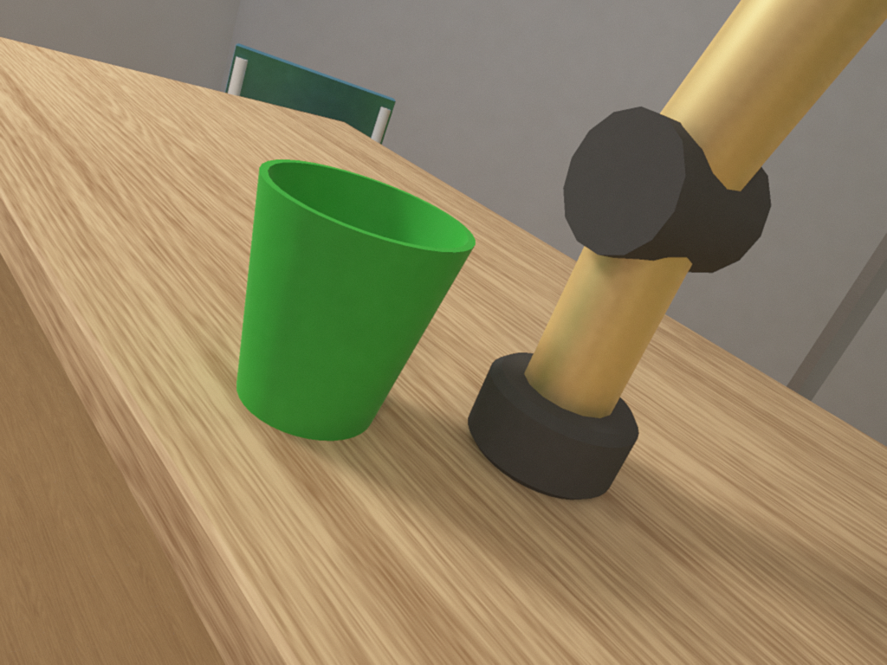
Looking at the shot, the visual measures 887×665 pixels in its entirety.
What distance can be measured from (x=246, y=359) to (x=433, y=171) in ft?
11.144

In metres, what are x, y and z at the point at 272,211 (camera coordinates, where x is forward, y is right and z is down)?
(0.219, -0.056, -0.040)

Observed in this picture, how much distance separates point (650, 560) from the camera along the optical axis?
0.865ft

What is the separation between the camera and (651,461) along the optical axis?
34.3 cm

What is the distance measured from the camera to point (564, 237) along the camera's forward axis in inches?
130.92

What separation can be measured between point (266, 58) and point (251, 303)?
1.593m

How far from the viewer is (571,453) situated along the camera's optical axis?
0.266 metres

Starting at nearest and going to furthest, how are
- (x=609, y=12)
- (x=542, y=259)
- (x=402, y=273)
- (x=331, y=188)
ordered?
(x=402, y=273)
(x=331, y=188)
(x=542, y=259)
(x=609, y=12)

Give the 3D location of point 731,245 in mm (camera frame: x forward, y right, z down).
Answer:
(255, 110, -33)

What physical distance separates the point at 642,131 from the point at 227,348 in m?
0.190

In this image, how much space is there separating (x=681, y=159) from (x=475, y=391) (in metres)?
0.160

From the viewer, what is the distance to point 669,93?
117.76 inches

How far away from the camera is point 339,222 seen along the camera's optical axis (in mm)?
209

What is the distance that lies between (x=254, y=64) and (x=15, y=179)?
141.4 cm

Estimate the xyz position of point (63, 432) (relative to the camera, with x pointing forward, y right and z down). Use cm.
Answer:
(146.0, -83.1, 21.9)

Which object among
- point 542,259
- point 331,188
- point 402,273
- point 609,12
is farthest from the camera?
point 609,12

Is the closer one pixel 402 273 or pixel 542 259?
pixel 402 273

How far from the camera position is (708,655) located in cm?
22.6

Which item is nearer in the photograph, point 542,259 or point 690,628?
point 690,628

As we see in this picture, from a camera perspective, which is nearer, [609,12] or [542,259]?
[542,259]

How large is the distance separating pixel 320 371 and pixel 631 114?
145 millimetres

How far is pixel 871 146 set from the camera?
2726 millimetres

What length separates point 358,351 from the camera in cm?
23.4
